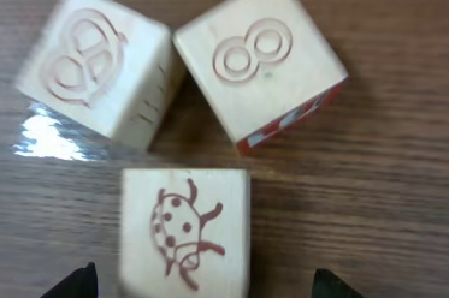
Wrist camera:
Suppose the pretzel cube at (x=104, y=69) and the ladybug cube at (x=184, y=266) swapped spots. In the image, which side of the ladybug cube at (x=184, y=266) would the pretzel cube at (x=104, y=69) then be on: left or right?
right

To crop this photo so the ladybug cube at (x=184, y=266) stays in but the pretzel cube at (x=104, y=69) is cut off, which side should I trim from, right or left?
left

